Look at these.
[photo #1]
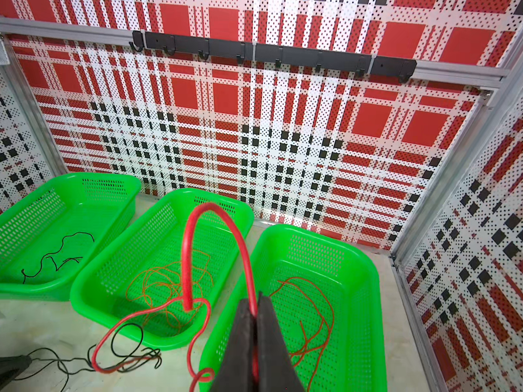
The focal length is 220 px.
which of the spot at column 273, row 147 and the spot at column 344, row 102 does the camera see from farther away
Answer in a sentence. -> Of the two, the spot at column 273, row 147 and the spot at column 344, row 102, the farther is the spot at column 273, row 147.
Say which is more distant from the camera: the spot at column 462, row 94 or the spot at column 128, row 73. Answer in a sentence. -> Between the spot at column 462, row 94 and the spot at column 128, row 73, the object deeper in the scene is the spot at column 128, row 73.
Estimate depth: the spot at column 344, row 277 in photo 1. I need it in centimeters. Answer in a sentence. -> Seen from the camera, the spot at column 344, row 277 in photo 1 lies at a depth of 54.4 cm.
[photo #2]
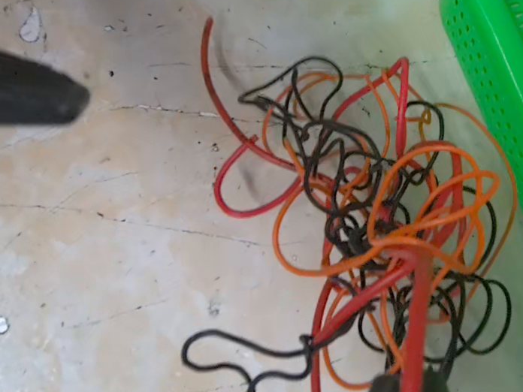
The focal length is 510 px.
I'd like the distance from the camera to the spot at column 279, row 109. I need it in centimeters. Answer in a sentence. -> The spot at column 279, row 109 appears at a camera distance of 27.2 cm.
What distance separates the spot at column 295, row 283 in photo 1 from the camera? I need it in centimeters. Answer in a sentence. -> From where the picture was taken, the spot at column 295, row 283 in photo 1 is about 54.6 cm away.
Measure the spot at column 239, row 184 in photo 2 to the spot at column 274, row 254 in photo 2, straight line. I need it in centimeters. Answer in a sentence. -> The real-world distance between the spot at column 239, row 184 in photo 2 and the spot at column 274, row 254 in photo 2 is approximately 3.7 cm.
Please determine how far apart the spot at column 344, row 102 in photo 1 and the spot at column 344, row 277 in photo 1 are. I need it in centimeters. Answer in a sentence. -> The vector from the spot at column 344, row 102 in photo 1 to the spot at column 344, row 277 in photo 1 has a length of 39.0 cm.
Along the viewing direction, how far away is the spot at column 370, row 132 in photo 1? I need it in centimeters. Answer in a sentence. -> Measured from the camera, the spot at column 370, row 132 in photo 1 is 54.5 cm away.
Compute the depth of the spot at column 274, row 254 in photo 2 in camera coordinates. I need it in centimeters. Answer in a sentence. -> From where the picture was taken, the spot at column 274, row 254 in photo 2 is about 26.0 cm away.
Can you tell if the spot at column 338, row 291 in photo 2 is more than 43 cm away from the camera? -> No
